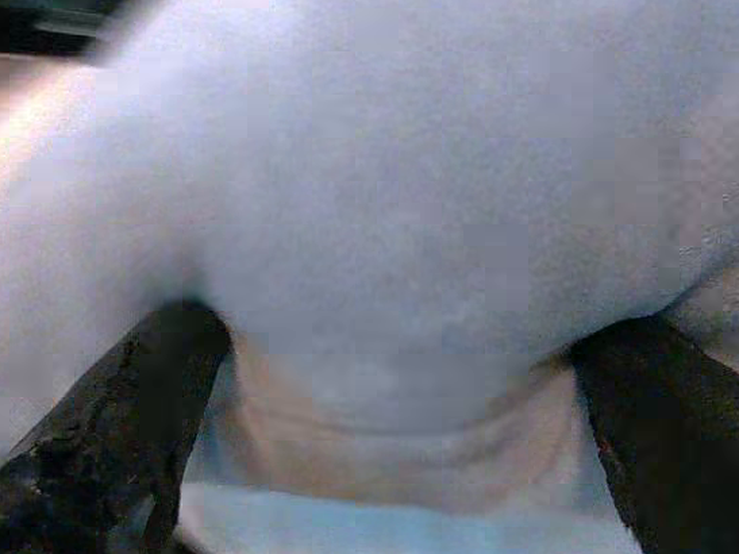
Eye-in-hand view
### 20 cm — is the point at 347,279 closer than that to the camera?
yes

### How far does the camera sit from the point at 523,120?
0.069 m

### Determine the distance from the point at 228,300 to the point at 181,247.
0.011 m

